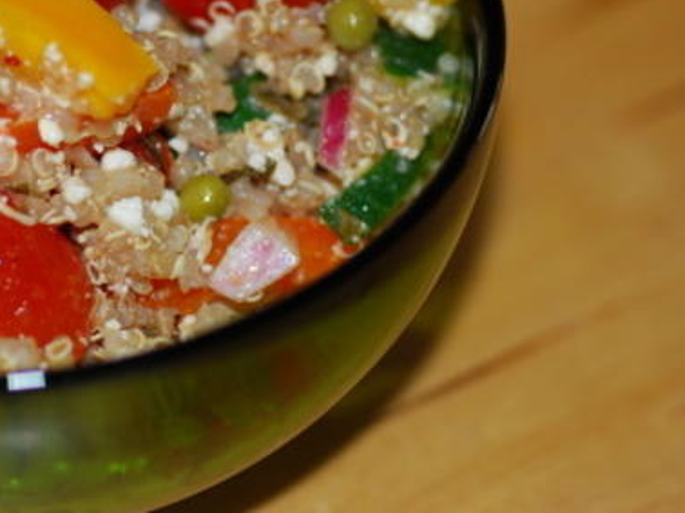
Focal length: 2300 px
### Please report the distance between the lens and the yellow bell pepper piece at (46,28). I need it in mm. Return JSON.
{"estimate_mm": 287}

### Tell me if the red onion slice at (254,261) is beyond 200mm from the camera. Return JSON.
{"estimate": true}

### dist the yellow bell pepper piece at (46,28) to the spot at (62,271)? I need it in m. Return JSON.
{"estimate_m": 0.030}

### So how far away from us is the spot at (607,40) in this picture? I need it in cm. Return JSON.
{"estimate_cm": 38.7}

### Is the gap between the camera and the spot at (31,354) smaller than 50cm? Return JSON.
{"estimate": true}

